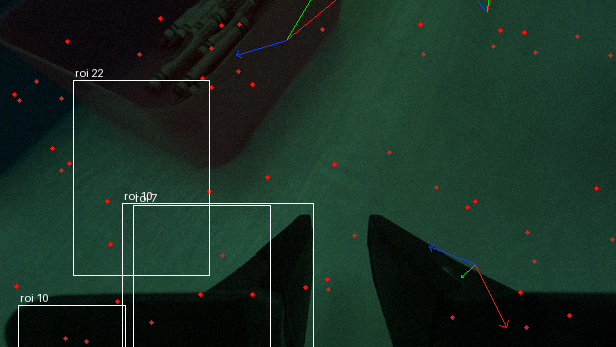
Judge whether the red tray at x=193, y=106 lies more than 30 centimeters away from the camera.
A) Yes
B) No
B) No
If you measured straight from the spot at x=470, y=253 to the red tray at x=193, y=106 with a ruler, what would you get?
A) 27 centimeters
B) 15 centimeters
B) 15 centimeters
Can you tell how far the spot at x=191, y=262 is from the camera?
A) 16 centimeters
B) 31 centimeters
A) 16 centimeters
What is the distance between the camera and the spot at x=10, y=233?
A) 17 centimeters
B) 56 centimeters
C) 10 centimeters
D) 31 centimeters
A) 17 centimeters
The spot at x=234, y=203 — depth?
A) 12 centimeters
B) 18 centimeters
B) 18 centimeters
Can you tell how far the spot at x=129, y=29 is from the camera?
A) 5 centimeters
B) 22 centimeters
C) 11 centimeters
B) 22 centimeters
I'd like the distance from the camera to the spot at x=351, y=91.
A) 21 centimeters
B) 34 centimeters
A) 21 centimeters
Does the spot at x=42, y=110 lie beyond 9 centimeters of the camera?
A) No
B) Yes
B) Yes
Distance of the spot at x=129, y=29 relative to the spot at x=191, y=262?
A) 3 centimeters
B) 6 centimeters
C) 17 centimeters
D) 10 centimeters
C) 17 centimeters
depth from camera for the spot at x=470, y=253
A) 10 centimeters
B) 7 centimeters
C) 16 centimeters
C) 16 centimeters
